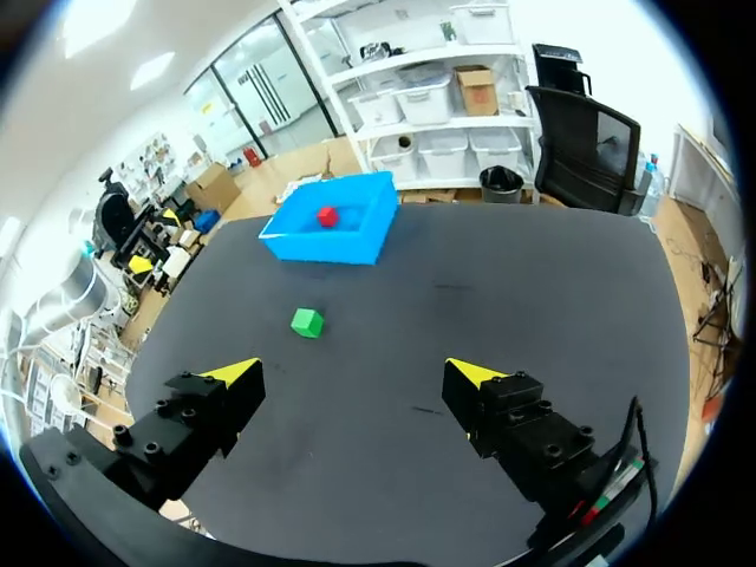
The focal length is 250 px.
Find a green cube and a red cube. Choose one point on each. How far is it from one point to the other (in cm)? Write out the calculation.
Green cube: pixel (308, 321), depth ≈ 32.5 cm
Red cube: pixel (326, 215), depth ≈ 46.7 cm
Difference in the image plane ≈ 17.7 cm
Depth difference = 46.7 − 32.5 = 14.2 cm
Straight-line distance = √(difference in the image plane² + depth difference²) = √(17.7² + 14.2²) = 22.7 cm
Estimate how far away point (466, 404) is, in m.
0.083
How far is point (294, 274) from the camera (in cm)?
44.1
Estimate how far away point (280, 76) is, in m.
2.587
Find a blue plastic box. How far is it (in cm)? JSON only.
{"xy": [363, 200], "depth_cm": 48.7}
